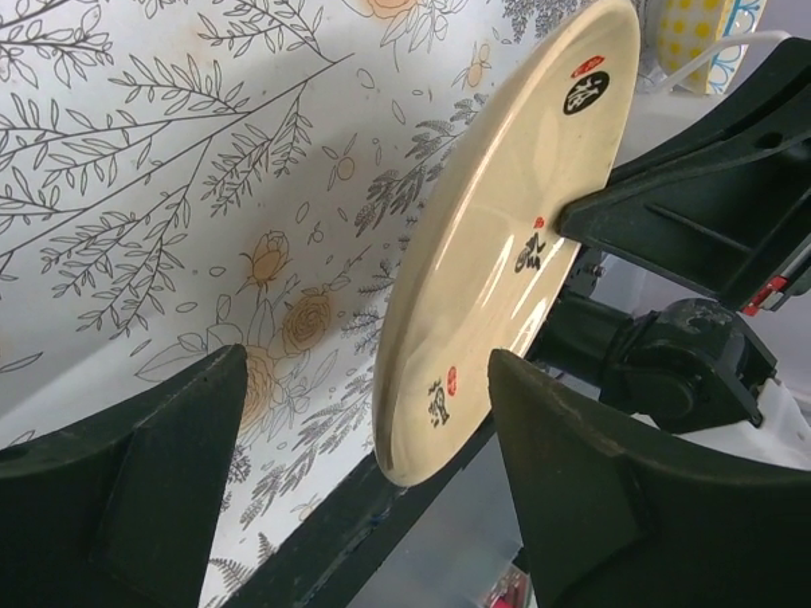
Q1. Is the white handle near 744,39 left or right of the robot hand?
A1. right

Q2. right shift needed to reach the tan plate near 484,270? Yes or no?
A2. yes

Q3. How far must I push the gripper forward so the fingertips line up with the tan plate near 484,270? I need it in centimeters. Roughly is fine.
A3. 5

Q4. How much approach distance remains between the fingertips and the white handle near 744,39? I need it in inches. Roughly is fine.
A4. 9

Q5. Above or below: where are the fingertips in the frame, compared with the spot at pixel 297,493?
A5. above

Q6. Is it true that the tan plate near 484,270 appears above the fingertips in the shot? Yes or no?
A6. yes

